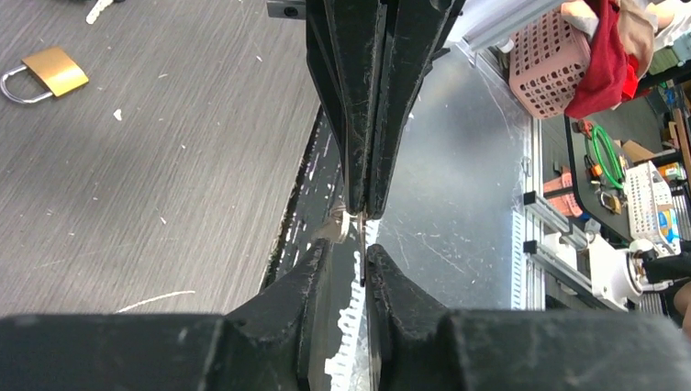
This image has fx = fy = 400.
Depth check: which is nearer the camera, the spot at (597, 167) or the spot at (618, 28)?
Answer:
the spot at (618, 28)
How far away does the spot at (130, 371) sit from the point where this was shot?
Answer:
roughly 3 cm
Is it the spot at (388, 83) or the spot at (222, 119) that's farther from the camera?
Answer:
the spot at (222, 119)
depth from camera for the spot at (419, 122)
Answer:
roughly 66 cm
